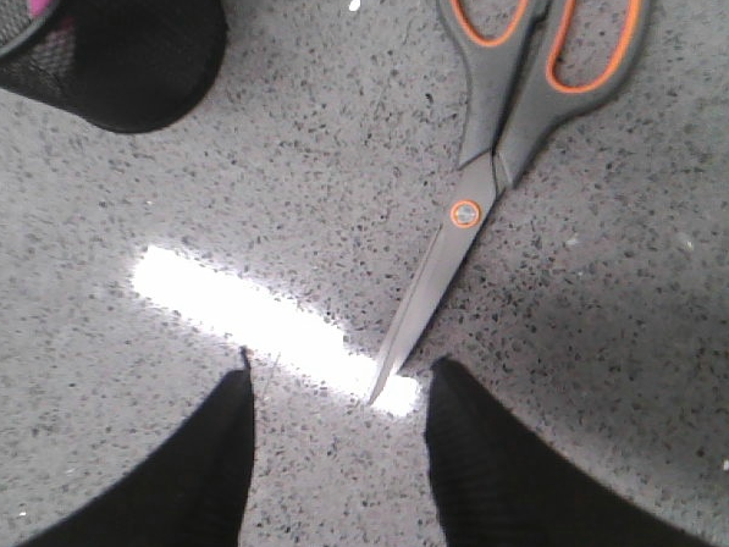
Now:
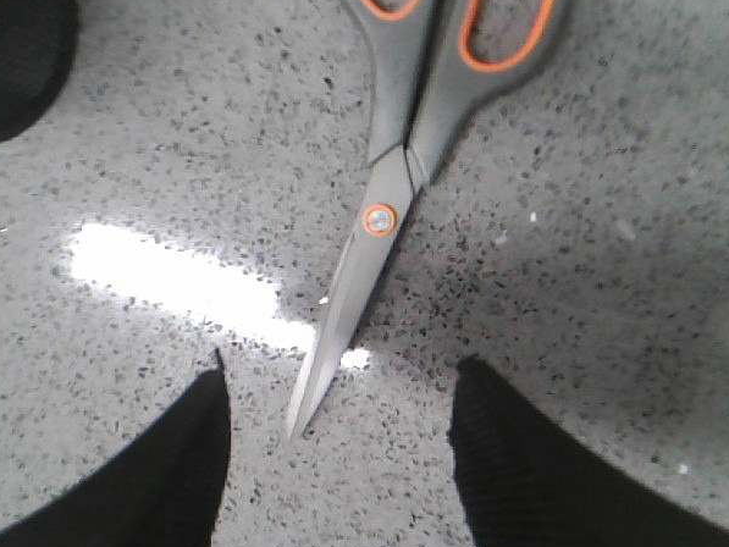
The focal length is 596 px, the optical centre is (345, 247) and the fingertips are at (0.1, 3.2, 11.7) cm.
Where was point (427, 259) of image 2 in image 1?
[504, 253]
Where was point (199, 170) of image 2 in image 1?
[313, 164]
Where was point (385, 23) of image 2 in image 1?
[482, 49]
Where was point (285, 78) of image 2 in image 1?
[392, 92]
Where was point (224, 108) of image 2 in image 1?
[339, 114]
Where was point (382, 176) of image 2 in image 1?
[471, 177]
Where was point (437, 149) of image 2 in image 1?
[521, 157]
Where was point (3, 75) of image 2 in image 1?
[161, 76]
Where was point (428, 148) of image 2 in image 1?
[513, 155]
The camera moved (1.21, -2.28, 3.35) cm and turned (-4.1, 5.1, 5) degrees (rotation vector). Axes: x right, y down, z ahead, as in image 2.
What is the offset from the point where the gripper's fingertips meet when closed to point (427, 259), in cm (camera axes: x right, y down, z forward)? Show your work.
Same point in image 1: (504, 253)
Lens distortion: small
Corrected for the turn = (504, 253) rotated by (4.1, -5.1, -5) degrees = (447, 199)
Shift in y = 199 − 259 = -60 px
Pixels from centre = 199 − 247 = -48 px
Depth = (focal length × move down − pixels from centre × move ahead) / shift = (596 × (-2.28) − (-48) × 3.35) / (-60) = (-1358.88 − (-160.8)) / (-60) = -1198.08 / (-60) = 20.0 cm
Right of the camera = (x − centre x) × depth / focal length = (427 − 345) × 20.0 / 596 = 2.8 cm
Down from the camera = (y − centre y) × depth / focal length = (259 − 247) × 20.0 / 596 = 0.4 cm
From the fingertips = (right, down, depth) − fingertips = (2.8, 0.4, 20.0) − (0.1, 3.2, 11.7) = (2.7, -2.8, 8.3) cm
Would the fingertips close on that exact spot? no
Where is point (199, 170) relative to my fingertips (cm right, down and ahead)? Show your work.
Same point in image 1: (313, 164)
Lens distortion: small
Corrected for the turn = (313, 164) rotated by (4.1, -5.1, -5) degrees = (250, 125)
Shift in x = 250 − 199 = 51 px
Pixels from centre = 250 − 345 = -95 px
Depth = (focal length × move right − pixels from centre × move ahead) / shift = (596 × 1.21 − (-95) × 3.35) / 51 = (721.16 − (-318.25)) / 51 = 1039.41 / 51 = 20.4 cm
Right of the camera = (x − centre x) × depth / focal length = (199 − 345) × 20.4 / 596 = -5.0 cm
Down from the camera = (y − centre y) × depth / focal length = (170 − 247) × 20.4 / 596 = -2.6 cm
From the fingertips = (right, down, depth) − fingertips = (-5.0, -2.6, 20.4) − (0.1, 3.2, 11.7) = (-5.1, -5.8, 8.7) cm
Would the fingertips close on that exact spot? no
